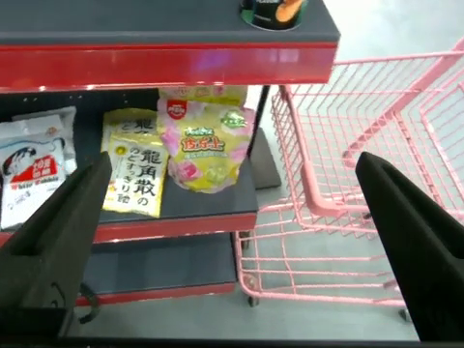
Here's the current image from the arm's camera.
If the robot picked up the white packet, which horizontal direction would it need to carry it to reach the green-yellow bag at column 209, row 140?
right

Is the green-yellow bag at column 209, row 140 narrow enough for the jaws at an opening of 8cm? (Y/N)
N

